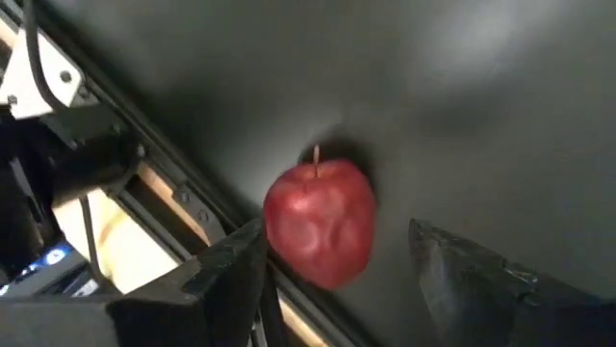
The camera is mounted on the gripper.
Measured from the camera, the surface at column 275, row 228 is 174 mm away.
Measured from the camera, the surface at column 484, row 285 is 66 mm away.
Measured from the camera, the red apple at column 320, row 224 is 167 mm away.
Measured from the camera, the surface at column 196, row 72 is 216 mm away.
Measured from the camera, the surface at column 273, row 246 is 181 mm away.
